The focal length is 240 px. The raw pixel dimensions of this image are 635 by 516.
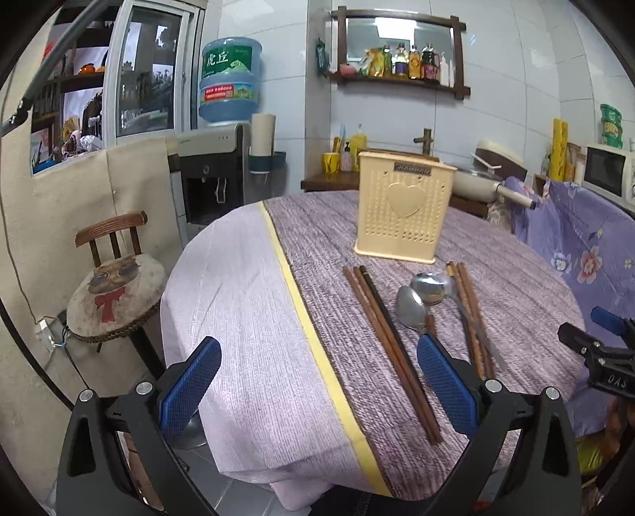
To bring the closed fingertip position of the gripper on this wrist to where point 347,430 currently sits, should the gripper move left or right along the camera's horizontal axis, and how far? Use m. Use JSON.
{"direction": "right", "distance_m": 0.020}

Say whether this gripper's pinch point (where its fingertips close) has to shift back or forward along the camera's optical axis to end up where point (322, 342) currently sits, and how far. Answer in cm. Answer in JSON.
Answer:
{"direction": "forward", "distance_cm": 8.8}

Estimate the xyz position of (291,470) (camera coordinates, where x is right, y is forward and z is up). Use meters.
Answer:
(-0.018, 0.115, -0.132)

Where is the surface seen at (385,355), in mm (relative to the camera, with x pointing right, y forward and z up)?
(61, 205, -80)

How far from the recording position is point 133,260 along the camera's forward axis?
554 millimetres

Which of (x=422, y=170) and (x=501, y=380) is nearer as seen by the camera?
(x=501, y=380)

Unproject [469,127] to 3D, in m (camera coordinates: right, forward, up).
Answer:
(0.830, 0.983, 0.762)

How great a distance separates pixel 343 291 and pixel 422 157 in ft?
2.66

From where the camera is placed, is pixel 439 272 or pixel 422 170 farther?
pixel 439 272

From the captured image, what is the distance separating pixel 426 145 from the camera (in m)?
1.05

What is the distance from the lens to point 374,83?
3.400ft

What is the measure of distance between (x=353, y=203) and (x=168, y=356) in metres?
0.57

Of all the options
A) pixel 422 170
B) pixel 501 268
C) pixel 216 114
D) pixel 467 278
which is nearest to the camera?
pixel 422 170

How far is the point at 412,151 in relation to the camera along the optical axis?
3.809 ft

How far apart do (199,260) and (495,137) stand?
150.3 cm

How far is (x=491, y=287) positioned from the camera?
297 mm

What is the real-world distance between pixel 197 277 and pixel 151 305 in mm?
240

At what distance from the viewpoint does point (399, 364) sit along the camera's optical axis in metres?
0.19

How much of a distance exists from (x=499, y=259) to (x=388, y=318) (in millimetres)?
318

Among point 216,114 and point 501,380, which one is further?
point 216,114

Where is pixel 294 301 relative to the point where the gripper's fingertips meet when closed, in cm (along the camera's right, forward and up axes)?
(-2.7, 14.1, -0.4)

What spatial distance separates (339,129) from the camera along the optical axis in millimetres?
1224

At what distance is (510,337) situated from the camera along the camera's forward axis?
0.21 metres

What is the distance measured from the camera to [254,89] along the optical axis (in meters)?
0.78

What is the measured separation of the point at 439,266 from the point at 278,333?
269 millimetres

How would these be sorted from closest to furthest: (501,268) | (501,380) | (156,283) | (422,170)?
(501,380) → (422,170) → (501,268) → (156,283)

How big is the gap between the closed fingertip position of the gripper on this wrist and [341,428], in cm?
8.1
